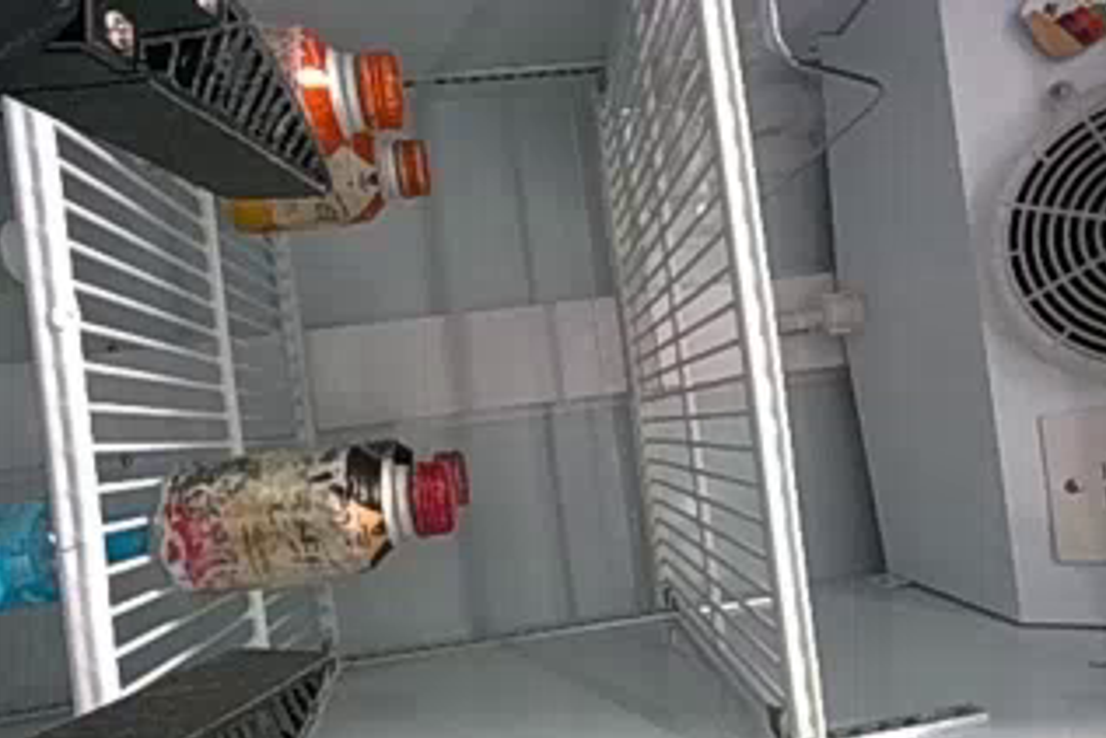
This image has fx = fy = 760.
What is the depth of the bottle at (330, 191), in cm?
48.6
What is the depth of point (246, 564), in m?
0.349
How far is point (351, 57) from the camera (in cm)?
36.7
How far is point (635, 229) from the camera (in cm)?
59.1
